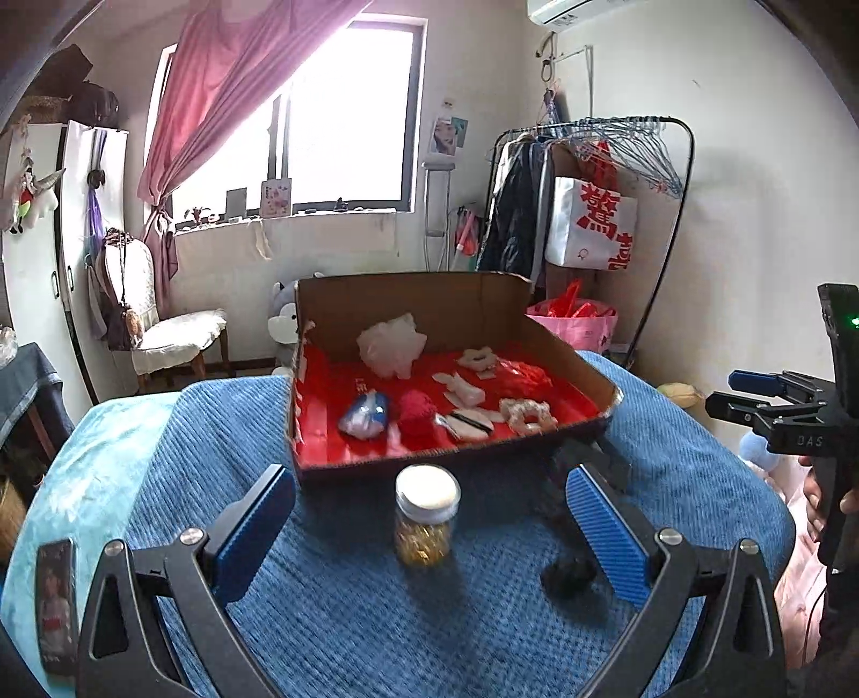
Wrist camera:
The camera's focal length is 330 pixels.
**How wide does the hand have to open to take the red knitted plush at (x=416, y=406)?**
around 3.8 cm

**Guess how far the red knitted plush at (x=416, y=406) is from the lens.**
around 35.3 cm

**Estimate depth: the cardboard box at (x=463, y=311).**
around 51.9 cm

